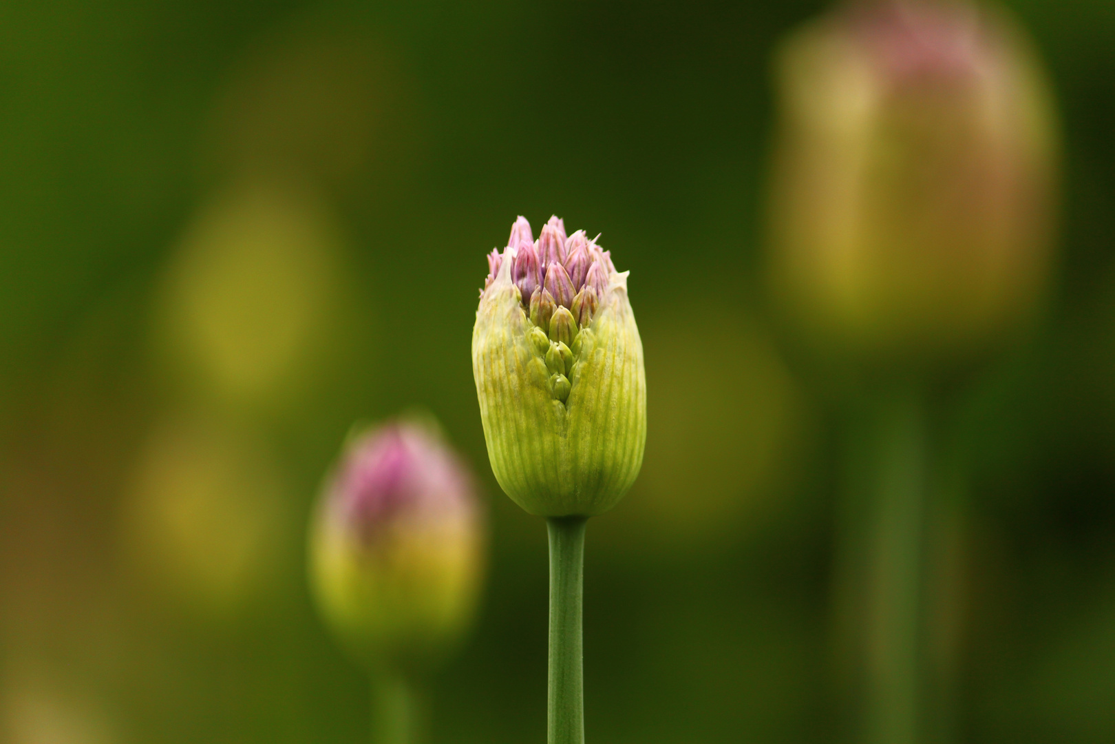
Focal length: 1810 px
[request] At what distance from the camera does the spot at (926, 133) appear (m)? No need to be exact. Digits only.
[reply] 0.33
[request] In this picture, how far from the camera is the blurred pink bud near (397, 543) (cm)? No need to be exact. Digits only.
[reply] 31
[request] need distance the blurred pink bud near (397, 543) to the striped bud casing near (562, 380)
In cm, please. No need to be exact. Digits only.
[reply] 12
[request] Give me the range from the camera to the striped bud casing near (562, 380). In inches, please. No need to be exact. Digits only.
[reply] 8
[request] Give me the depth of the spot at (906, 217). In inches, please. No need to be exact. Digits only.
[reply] 13
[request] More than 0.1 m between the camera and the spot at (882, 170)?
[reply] yes
